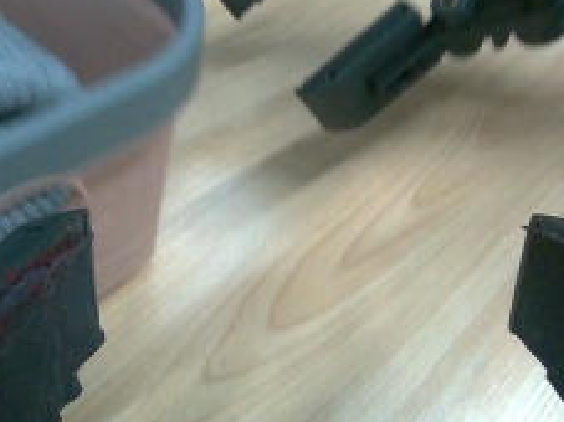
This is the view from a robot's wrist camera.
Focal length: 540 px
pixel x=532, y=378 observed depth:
19 cm
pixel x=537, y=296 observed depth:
9 cm
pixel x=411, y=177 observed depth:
24 cm
